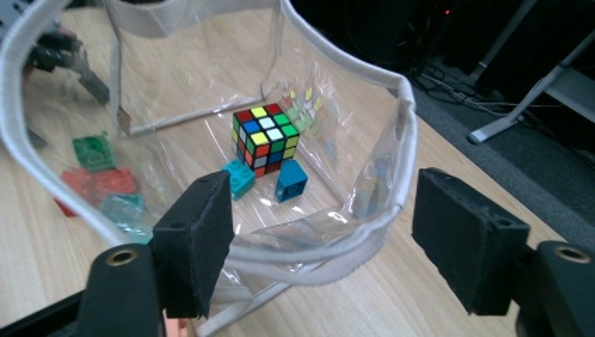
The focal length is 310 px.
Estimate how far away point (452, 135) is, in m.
1.646
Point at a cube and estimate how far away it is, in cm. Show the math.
Location: (265, 135)
Endpoints: (253, 108), (277, 168)
Apparent span = √((277 - 253)² + (168 - 108)²) = 65 px
Physical span ≈ 7.3 cm
Depth = focal length · physical span / apparent span = 310 · 7.3 / 65 = 34.8 cm
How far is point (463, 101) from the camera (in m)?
1.877
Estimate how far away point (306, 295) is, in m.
0.286
